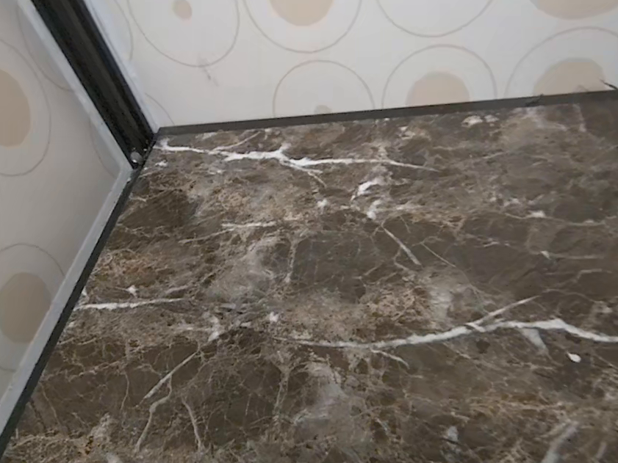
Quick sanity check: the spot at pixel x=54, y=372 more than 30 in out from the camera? no
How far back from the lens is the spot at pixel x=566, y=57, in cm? 43.8 cm
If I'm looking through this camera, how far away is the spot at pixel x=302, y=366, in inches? 12.4 in
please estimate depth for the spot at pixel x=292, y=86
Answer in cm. 50.2 cm
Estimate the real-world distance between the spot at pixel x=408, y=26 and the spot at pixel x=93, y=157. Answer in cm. 33.1 cm
